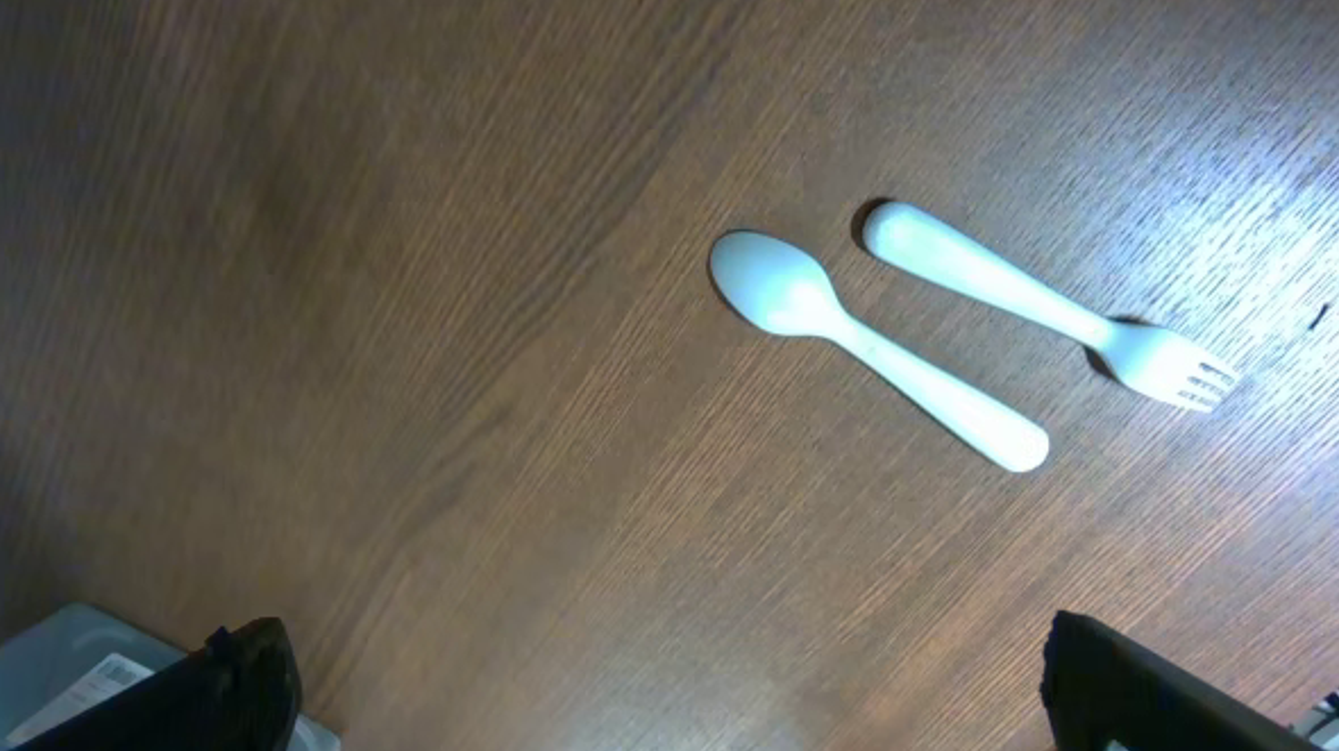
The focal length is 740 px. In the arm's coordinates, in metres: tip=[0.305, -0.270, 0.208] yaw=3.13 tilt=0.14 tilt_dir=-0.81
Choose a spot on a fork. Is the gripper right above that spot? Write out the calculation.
Fork: at (1160, 366)
Where the gripper would land: (707, 305)
Gap right in the picture ≈ 0.173 m
Gap up in the picture ≈ -0.016 m
Picture right, in the arm's axes = (cos(yaw), sin(yaw)) = (cos(3.13), sin(3.13)) = (-1.000, 0.012)
Picture up, in the arm's axes = (-sin(yaw), cos(yaw)) = (-0.012, -1.000)
Move = gap right · picture right + gap up · picture up = 0.173 · (-1.000, 0.012) + (-0.016) · (-0.012, -1.000) = (-0.173, 0.018) m
Target = tip + move = (0.305, -0.270) + (-0.173, 0.018) = (0.132, -0.252) m
Length of the move = √((-0.173)² + 0.018²) = 0.174 m
Lined up (within 0.02 m)? 0.174 ≥ 0.02, so no
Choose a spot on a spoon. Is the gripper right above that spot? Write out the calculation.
Spoon: at (772, 280)
Where the gripper would land: (707, 305)
Gap right in the picture ≈ 0.025 m
Gap up in the picture ≈ 0.012 m
Picture right, in the arm's axes = (cos(yaw), sin(yaw)) = (cos(3.13), sin(3.13)) = (-1.000, 0.012)
Picture up, in the arm's axes = (-sin(yaw), cos(yaw)) = (-0.012, -1.000)
Move = gap right · picture right + gap up · picture up = 0.025 · (-1.000, 0.012) + 0.012 · (-0.012, -1.000) = (-0.025, -0.012) m
Target = tip + move = (0.305, -0.270) + (-0.025, -0.012) = (0.280, -0.282) m
Length of the move = √((-0.025)² + (-0.012)²) = 0.028 m
Lined up (within 0.02 m)? 0.028 ≥ 0.02, so no
